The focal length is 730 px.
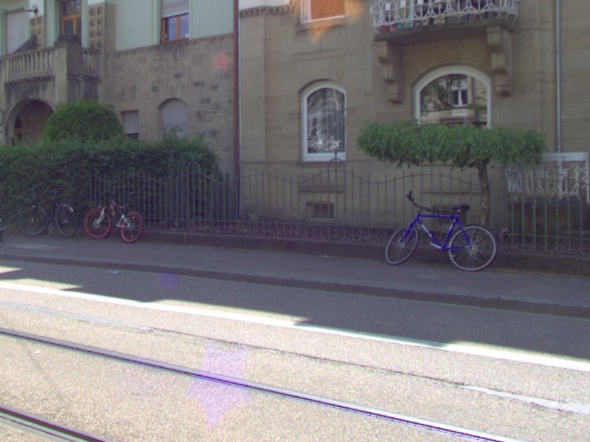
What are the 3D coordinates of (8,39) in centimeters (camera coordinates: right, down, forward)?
(-1064, -653, 2542)

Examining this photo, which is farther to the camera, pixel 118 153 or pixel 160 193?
pixel 160 193

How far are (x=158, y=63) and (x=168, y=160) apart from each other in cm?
557

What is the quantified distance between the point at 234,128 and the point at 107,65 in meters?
5.36

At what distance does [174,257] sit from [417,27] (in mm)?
7713

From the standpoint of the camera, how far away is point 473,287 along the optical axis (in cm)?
959

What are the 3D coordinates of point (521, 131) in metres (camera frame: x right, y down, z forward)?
(3.90, -1.54, 13.34)

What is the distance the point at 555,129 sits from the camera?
16.3m

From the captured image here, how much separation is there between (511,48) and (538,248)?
6.22 metres

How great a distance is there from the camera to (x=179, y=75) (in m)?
21.4

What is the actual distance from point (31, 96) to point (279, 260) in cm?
1352

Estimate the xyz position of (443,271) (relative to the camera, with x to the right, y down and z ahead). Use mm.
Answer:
(2065, 676, 10864)

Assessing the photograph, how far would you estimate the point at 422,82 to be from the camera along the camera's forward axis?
17.5 metres

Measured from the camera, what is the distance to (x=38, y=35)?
78.6ft

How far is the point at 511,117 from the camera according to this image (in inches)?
644

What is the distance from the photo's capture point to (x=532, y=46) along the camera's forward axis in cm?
1601

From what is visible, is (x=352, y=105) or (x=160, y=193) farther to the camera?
(x=352, y=105)

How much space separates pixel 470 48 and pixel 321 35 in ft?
13.3

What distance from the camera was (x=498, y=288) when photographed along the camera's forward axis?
9395 mm

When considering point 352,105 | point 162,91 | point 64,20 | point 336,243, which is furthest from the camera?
point 64,20

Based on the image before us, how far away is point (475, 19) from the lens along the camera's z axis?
16582 millimetres

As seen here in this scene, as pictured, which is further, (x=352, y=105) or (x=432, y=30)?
(x=352, y=105)

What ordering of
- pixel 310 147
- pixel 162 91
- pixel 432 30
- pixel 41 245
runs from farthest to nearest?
pixel 162 91 > pixel 310 147 > pixel 432 30 > pixel 41 245
